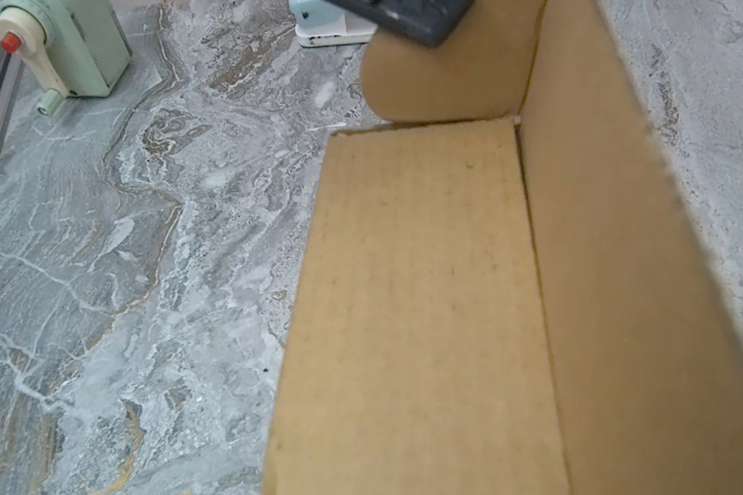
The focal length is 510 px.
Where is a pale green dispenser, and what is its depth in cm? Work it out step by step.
Position in the image: (53, 23)
Endpoints: (2, 46), (108, 0)
Apparent size = √((108 − 2)² + (46 − 0)²) = 116 px
True size ≈ 8.5 cm
Depth = focal length × true size / apparent size = 510 × 8.5 / 116 = 37.4 cm
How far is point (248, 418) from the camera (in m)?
0.257
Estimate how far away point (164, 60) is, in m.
0.441
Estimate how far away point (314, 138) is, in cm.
37.9
